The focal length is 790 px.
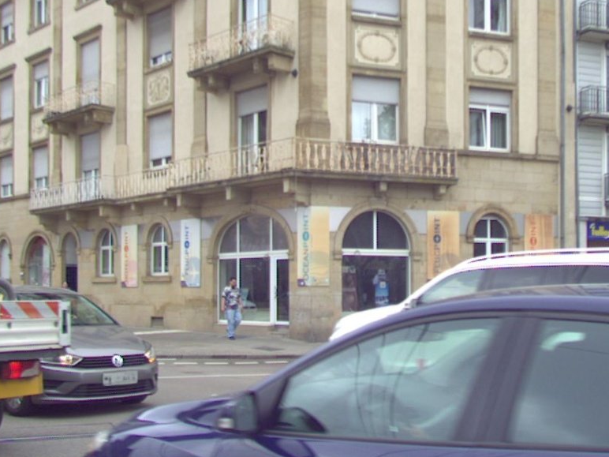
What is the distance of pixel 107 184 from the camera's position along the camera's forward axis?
3061 cm

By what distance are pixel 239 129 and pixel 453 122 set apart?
22.1ft

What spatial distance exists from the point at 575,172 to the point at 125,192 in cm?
1594

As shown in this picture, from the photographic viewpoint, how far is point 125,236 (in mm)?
29319

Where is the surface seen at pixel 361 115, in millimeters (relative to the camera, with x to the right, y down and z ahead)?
(1739, -3268, 23771)

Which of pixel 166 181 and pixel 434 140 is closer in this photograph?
pixel 434 140

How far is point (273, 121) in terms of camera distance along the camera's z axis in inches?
932

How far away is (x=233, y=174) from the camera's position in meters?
25.0

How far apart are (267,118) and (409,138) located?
7.18 m

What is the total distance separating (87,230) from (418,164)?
48.1ft

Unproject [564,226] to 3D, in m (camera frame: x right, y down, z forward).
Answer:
(8.34, -0.07, 25.01)

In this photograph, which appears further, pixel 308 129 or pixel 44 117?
pixel 44 117

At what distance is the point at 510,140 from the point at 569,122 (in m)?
2.25

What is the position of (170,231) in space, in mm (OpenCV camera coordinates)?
(-4553, 118, 27218)

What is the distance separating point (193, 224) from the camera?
26.3m

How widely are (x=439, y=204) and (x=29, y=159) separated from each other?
66.3ft

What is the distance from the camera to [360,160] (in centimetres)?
2239

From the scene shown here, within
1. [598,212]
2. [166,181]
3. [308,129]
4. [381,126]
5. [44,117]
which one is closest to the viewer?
[308,129]

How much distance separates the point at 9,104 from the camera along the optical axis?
3779 centimetres

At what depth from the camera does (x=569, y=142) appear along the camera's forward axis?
25.4m

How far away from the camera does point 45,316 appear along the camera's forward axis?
684 centimetres

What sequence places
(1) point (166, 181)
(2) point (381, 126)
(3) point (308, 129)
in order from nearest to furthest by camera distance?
(3) point (308, 129) < (2) point (381, 126) < (1) point (166, 181)

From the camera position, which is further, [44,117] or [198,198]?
[44,117]
